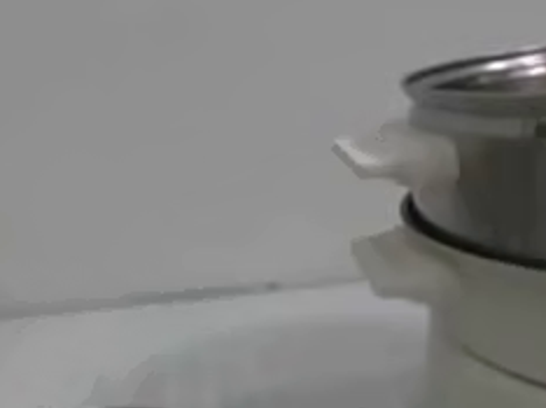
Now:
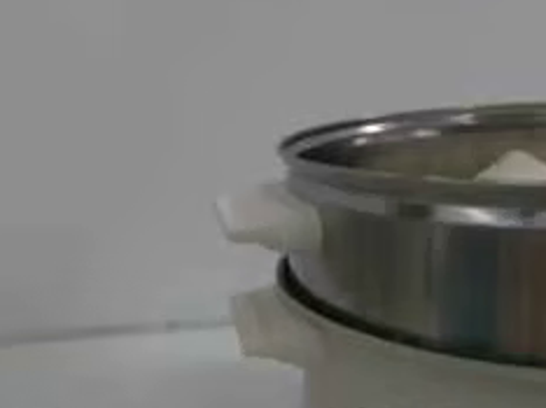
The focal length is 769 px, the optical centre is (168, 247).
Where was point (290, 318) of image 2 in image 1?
[421, 256]
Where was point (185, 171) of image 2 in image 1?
[282, 129]
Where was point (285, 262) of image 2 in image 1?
[409, 201]
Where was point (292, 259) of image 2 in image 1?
[418, 197]
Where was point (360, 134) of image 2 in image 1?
[477, 72]
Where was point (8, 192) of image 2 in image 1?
[105, 157]
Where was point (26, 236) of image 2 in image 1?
[125, 201]
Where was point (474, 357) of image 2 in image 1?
out of view
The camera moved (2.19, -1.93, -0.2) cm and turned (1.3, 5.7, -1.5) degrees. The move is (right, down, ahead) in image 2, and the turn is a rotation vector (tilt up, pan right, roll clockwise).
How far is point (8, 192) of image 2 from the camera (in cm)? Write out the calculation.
Same point in image 1: (105, 157)
Lens distortion: small
Without the rotation = (105, 157) rotated by (-1.3, -5.7, 1.5) degrees = (30, 171)
Disparity in x = 30 - 8 = 22 px
Pixels from centre = 30 - 168 = -138 px
Depth = (focal length * move right - pixels from centre * move ahead) / disparity = (769 * 2.19 - (-138) * (-0.2)) / 22 = (1684.11 - 27.6) / 22 = 1656.51 / 22 = 75.3 cm
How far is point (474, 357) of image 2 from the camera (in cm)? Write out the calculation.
Same point in image 1: out of view, so can't triangulate
Depth by eye ~ 29.9 cm
